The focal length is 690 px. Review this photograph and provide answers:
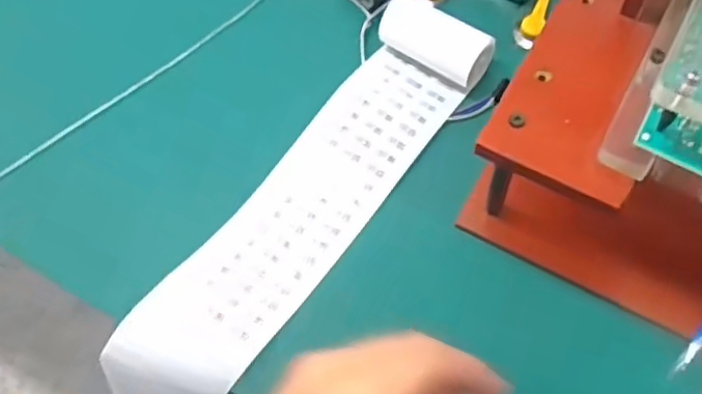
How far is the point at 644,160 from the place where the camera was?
280 mm

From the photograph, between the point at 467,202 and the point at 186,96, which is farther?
the point at 186,96

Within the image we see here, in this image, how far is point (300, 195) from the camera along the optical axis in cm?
40.7

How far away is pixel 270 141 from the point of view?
47.8 cm

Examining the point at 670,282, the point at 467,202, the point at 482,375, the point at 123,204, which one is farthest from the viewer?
the point at 123,204

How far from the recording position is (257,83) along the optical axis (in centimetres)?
47.5

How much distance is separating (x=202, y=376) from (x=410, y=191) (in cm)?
15.2

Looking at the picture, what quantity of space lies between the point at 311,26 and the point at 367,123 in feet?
0.333

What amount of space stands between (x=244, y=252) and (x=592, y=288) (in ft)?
0.638

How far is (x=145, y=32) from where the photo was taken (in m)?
0.875

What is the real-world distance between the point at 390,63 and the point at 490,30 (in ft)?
0.249

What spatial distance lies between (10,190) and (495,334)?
292mm

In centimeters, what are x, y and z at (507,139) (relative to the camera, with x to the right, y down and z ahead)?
(7.1, -2.6, 30.8)

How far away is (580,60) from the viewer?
1.058 feet

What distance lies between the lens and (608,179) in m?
0.295

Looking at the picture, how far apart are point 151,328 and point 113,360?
28mm

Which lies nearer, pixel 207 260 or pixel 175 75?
pixel 207 260

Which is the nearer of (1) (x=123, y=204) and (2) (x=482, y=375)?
(2) (x=482, y=375)

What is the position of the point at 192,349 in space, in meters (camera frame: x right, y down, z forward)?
(-0.081, 0.080, 0.364)

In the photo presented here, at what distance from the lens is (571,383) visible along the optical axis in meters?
0.355

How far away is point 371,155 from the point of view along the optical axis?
16.21 inches

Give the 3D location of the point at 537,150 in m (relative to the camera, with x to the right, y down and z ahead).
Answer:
(0.085, -0.021, 0.305)

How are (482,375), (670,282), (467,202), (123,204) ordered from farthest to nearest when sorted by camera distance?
(123,204) → (467,202) → (670,282) → (482,375)
